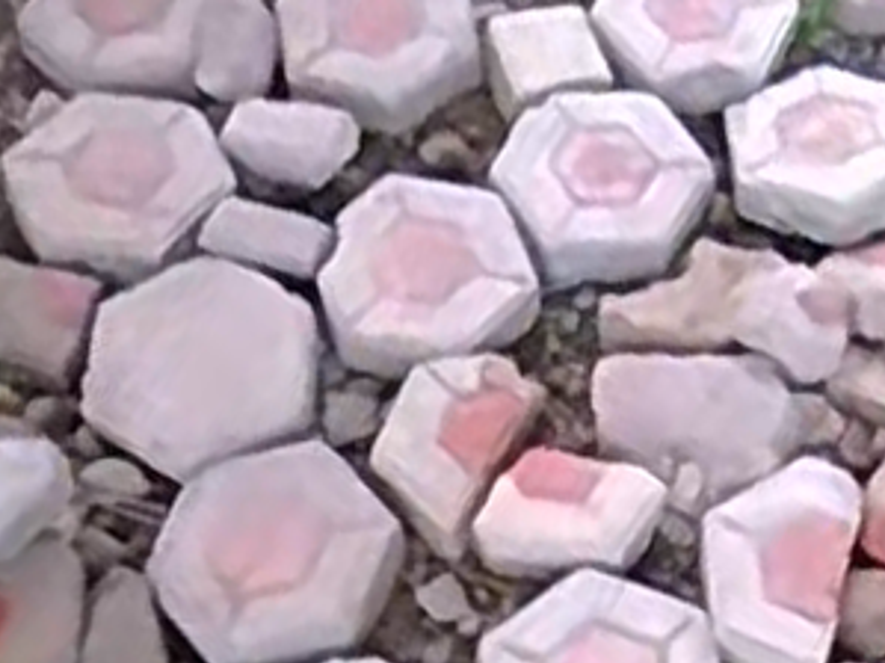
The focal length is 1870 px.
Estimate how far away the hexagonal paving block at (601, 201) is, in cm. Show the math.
Endpoints: (488, 179), (715, 179)
Real size ≈ 22.7 cm
Apparent size = 715 - 488 = 227 px
Depth = focal length · real size / apparent size = 1870 · 22.7 / 227 = 187.0 cm
